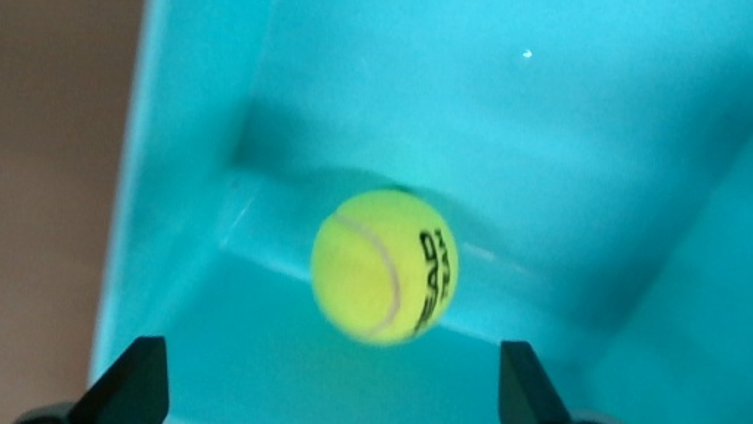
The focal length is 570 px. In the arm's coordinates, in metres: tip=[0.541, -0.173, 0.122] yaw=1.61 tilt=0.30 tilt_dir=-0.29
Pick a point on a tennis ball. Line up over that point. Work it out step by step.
Tennis ball: pixel (383, 261)
Going straight down, the gripper lands at: (367, 210)
Offset right in the image ~ 0.007 m
Offset up in the image ~ -0.014 m
Image right, in the arm's axes = (cos(yaw), sin(yaw)) = (cos(1.61), sin(1.61)) = (-0.039, 0.999)
Image up, in the arm's axes = (-sin(yaw), cos(yaw)) = (-0.999, -0.039)
Move = offset right * image right + offset up * image up = 0.007 * (-0.039, 0.999) + (-0.014) * (-0.999, -0.039) = (0.014, 0.008) m
Target = tip + move = (0.541, -0.173) + (0.014, 0.008) = (0.555, -0.165) m
Length of the move = sqrt(0.014**2 + 0.008**2) = 0.016 m
Lined up before moving (within 0.02 m)? 0.016 < 0.02, so yes
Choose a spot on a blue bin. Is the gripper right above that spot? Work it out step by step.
Blue bin: pixel (545, 12)
Going straight down, the gripper lands at: (367, 210)
Offset right in the image ~ 0.073 m
Offset up in the image ~ 0.077 m
Image right, in the arm's axes = (cos(yaw), sin(yaw)) = (cos(1.61), sin(1.61)) = (-0.039, 0.999)
Image up, in the arm's axes = (-sin(yaw), cos(yaw)) = (-0.999, -0.039)
Move = offset right * image right + offset up * image up = 0.073 * (-0.039, 0.999) + 0.077 * (-0.999, -0.039) = (-0.080, 0.070) m
Target = tip + move = (0.541, -0.173) + (-0.080, 0.070) = (0.461, -0.103) m
Length of the move = sqrt((-0.080)**2 + 0.070**2) = 0.106 m
Lined up (within 0.02 m)? 0.106 >= 0.02, so no
